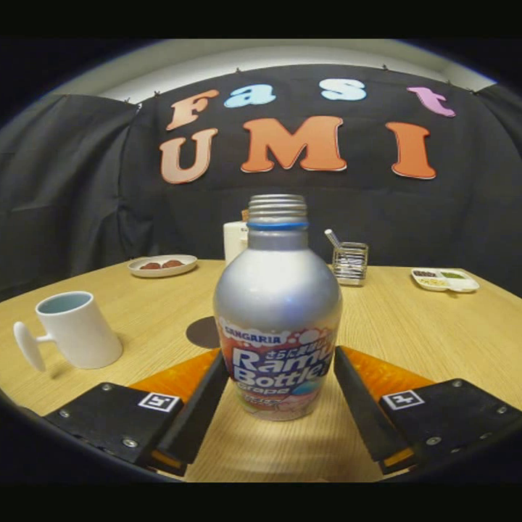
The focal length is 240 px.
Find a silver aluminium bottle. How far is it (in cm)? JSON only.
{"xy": [277, 304], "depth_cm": 9.9}
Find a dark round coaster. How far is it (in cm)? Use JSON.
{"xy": [201, 332], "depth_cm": 27.6}
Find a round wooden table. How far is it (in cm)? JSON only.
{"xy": [457, 341], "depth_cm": 22.7}
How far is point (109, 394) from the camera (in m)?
0.067
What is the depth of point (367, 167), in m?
0.611
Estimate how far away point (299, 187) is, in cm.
68.6
